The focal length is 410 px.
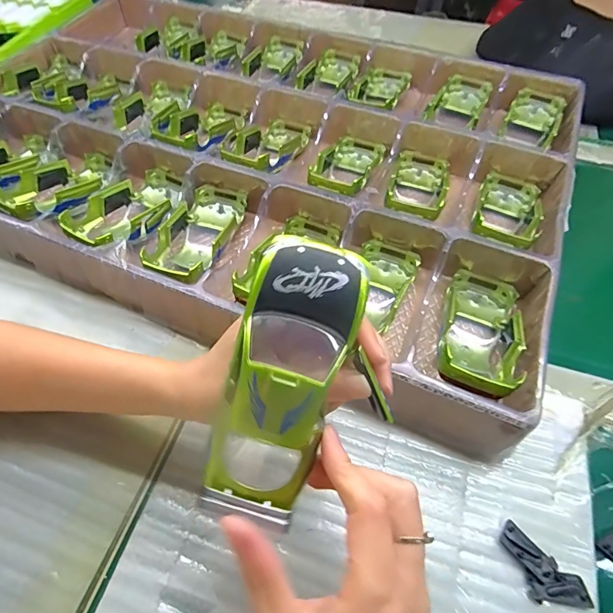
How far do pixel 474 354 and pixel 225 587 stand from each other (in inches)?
9.69

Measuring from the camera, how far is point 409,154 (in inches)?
19.02

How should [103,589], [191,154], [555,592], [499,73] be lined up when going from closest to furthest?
[103,589] → [555,592] → [191,154] → [499,73]

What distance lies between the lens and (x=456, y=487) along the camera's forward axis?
0.276 m

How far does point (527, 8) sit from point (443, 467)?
0.662 meters

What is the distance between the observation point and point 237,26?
618 millimetres

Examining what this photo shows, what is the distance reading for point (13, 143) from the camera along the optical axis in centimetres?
46.3

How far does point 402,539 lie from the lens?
0.164m

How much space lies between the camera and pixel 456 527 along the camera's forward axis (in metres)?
0.260

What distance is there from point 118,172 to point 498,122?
44.3 cm

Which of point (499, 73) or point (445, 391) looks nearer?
point (445, 391)

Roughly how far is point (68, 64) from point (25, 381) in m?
0.521

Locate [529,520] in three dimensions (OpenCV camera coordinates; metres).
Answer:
(0.141, 0.139, 0.267)

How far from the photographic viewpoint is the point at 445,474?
0.280 metres

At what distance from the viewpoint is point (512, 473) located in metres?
0.285

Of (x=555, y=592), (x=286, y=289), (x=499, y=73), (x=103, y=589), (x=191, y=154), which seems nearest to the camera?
(x=286, y=289)

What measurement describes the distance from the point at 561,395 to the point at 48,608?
0.380 meters

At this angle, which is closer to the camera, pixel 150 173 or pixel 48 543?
pixel 48 543

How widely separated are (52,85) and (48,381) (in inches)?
17.40

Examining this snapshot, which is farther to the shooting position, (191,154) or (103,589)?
(191,154)

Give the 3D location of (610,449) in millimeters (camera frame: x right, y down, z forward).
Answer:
(214, 105, 309)

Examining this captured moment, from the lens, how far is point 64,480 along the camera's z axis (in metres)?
0.252

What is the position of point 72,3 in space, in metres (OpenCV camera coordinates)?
(-0.378, -0.477, 0.665)
